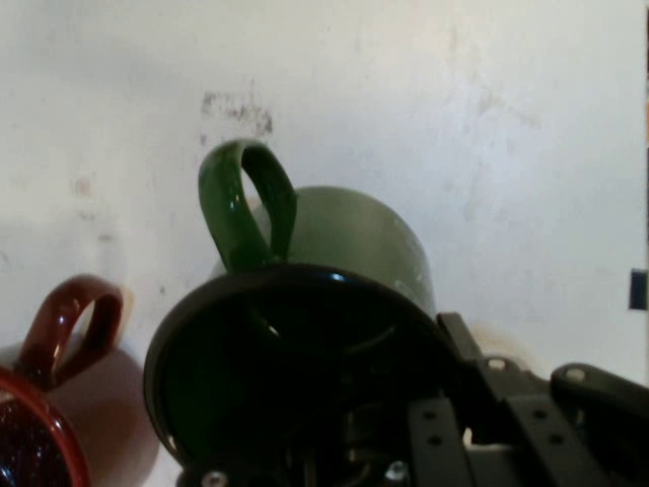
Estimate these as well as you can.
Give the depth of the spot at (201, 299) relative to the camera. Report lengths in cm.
Approximately 14.5 cm.

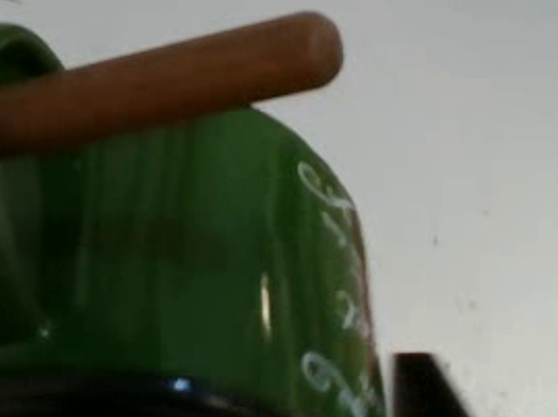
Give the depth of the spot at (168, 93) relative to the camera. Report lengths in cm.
Approximately 14.5 cm.

